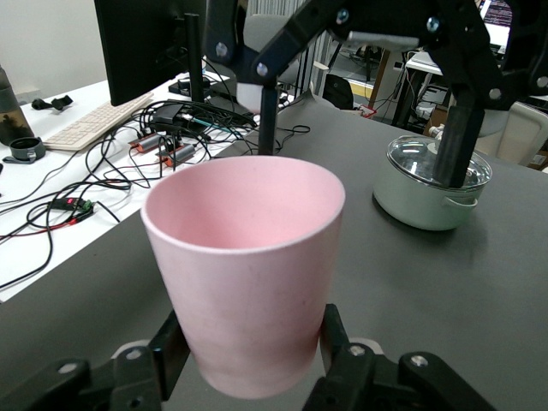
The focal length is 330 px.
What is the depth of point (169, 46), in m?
0.954
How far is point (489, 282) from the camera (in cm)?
69.4
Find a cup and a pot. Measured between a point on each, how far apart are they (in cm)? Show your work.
Cup: at (242, 229), depth: about 15.4 cm
Pot: at (406, 190), depth: about 75.1 cm
Gap across the image: about 31.4 cm
Depth gap = 75.1 - 15.4 = 59.7 cm
Distance = sqrt(gap across the image^2 + depth gap^2) = sqrt(31.4^2 + 59.7^2) = 67.5 cm
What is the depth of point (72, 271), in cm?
61.1
